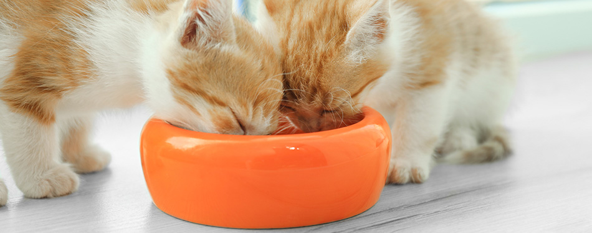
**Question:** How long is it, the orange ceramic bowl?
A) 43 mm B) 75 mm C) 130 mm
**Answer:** C) 130 mm

